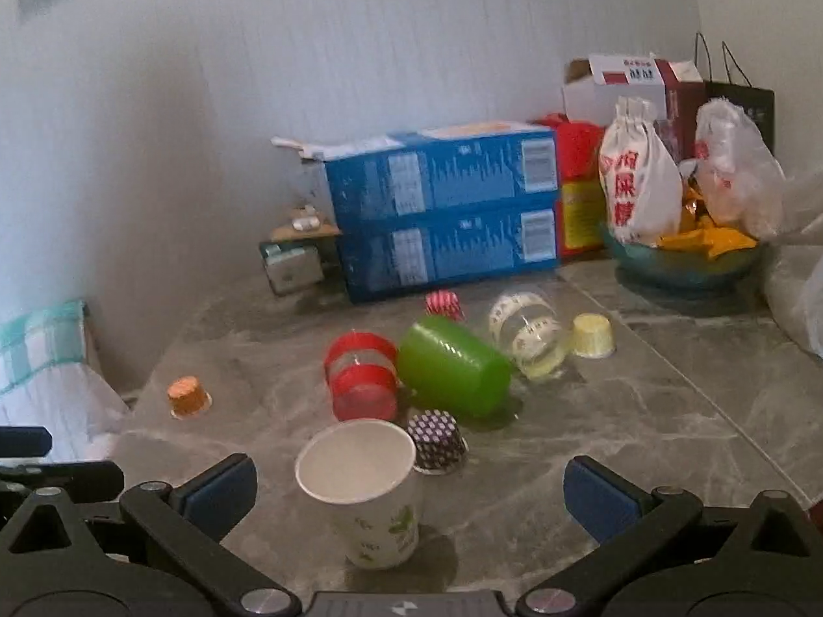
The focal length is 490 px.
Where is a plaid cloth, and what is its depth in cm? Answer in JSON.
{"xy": [0, 358], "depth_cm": 75.0}
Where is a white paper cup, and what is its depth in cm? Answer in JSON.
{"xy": [357, 469], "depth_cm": 29.7}
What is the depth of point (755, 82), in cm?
68.8
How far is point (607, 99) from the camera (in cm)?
71.1
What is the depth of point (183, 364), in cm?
59.6
